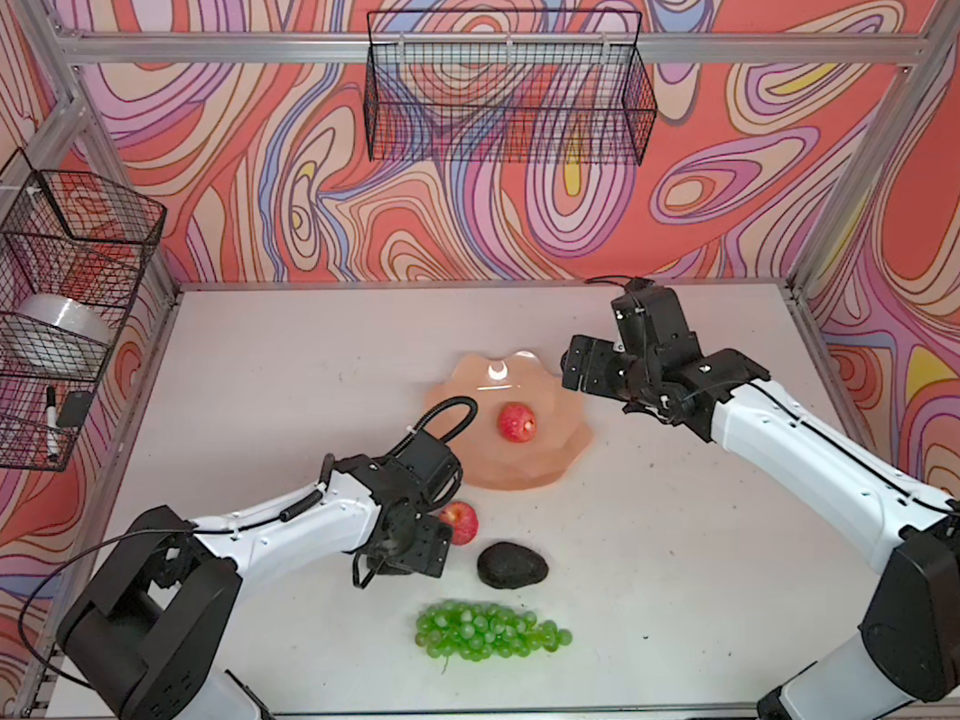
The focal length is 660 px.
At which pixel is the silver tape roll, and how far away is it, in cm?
(83, 318), 75.0 cm
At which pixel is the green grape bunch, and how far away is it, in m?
(454, 629), 0.796 m
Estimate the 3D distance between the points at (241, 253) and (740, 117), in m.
0.881
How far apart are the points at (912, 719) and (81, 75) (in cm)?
137.0
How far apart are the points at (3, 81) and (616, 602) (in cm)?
102.4
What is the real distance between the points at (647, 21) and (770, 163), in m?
0.346
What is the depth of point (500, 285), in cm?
127.7
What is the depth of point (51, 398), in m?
0.755
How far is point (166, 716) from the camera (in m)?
0.461
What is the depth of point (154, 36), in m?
0.906
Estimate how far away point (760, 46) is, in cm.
136.4
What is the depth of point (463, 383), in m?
1.049
